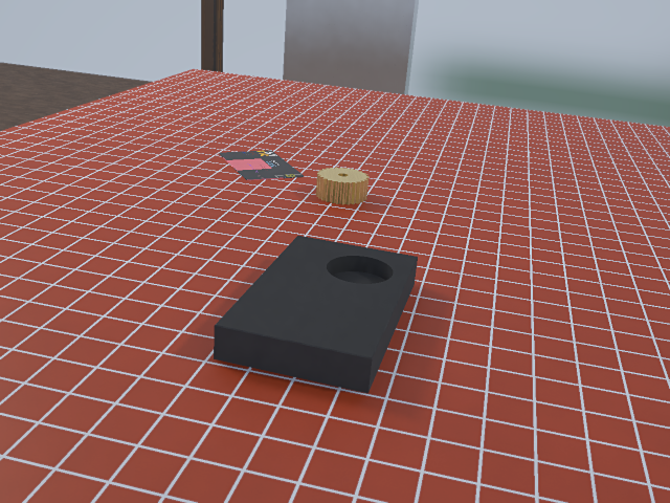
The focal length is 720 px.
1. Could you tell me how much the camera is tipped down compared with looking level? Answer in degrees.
23
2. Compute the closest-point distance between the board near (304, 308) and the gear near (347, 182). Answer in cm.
12.3
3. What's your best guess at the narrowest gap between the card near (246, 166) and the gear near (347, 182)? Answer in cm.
3.5
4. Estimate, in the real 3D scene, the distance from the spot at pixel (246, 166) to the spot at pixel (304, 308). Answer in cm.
31.1
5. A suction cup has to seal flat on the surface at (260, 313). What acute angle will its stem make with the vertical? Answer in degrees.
0
